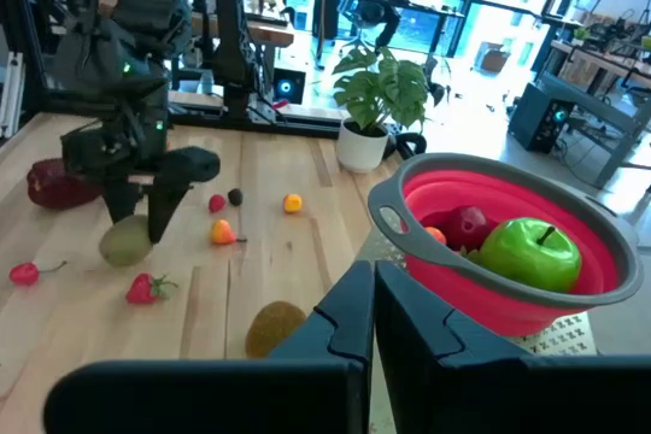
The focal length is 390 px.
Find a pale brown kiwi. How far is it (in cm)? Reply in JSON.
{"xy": [280, 317], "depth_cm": 40.2}
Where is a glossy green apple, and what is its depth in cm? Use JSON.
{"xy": [529, 252], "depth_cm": 29.2}
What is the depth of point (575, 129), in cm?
341.7
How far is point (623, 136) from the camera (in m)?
2.978
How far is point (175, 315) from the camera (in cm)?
42.9
